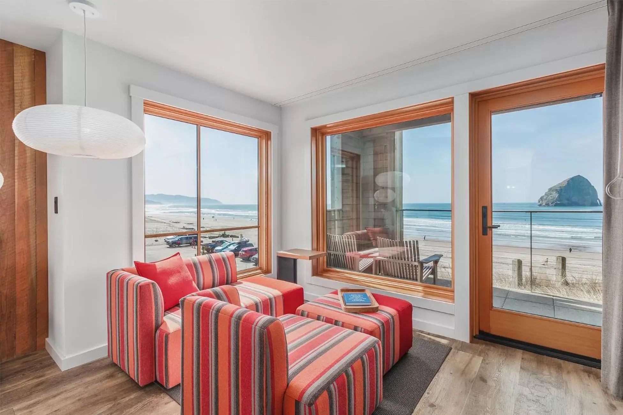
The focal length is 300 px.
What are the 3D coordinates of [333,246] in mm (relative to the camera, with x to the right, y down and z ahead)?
(286, 500, 3850)

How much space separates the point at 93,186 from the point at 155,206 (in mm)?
607

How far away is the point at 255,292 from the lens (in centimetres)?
279

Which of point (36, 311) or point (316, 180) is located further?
point (316, 180)

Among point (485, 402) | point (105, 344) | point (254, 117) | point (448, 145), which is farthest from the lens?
point (254, 117)

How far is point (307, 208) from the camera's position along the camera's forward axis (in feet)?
12.7

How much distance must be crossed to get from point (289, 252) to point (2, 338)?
254 cm

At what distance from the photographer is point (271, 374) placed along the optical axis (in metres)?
1.24

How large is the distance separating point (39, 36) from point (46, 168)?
1.04 metres

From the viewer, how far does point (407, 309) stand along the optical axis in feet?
7.94

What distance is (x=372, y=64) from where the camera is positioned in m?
2.91

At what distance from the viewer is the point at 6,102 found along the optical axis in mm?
2379

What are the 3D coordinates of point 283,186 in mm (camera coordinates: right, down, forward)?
(-393, -291, 4156)

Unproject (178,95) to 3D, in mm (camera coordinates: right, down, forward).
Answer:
(-1351, -1137, 3029)

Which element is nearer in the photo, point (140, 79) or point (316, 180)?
point (140, 79)

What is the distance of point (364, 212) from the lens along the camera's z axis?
11.6ft

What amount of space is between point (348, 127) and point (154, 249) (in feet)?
8.29

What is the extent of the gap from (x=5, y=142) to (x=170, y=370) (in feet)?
7.32

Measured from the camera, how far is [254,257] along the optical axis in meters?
4.00

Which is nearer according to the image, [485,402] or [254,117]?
[485,402]

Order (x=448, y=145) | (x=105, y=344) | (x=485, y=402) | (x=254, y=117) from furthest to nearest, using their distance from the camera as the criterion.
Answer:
(x=254, y=117) → (x=448, y=145) → (x=105, y=344) → (x=485, y=402)

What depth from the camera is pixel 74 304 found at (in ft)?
7.61

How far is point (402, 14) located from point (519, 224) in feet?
6.51
